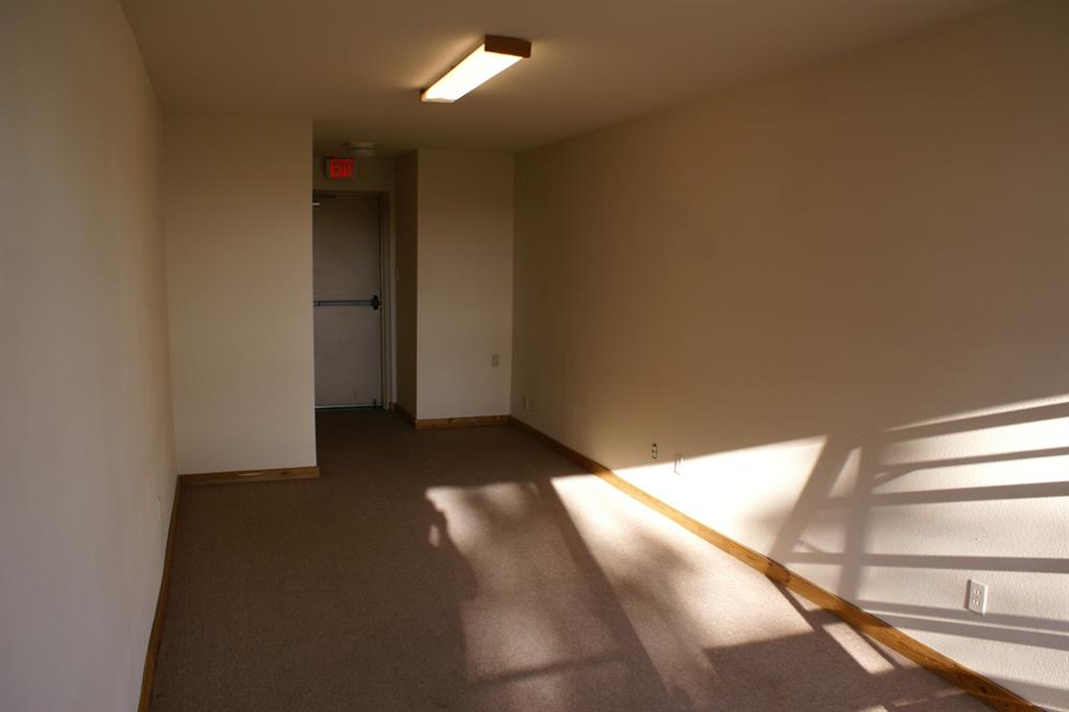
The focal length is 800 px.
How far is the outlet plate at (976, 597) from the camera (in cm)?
289.4
